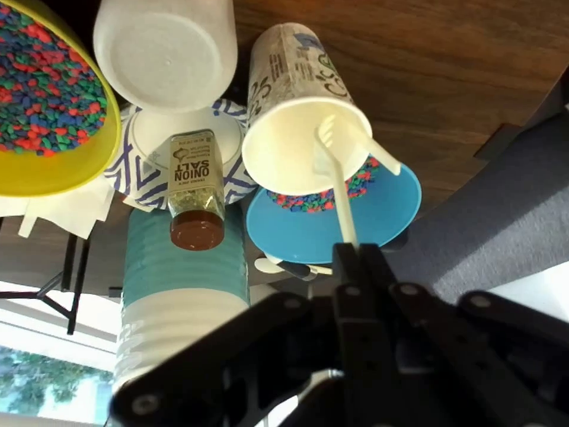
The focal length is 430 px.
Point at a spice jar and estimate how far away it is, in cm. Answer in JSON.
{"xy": [197, 188], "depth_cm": 37.2}
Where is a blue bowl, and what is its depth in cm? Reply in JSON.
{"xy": [297, 236], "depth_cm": 50.7}
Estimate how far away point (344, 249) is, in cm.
16.0
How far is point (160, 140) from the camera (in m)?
0.42
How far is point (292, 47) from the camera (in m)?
0.31
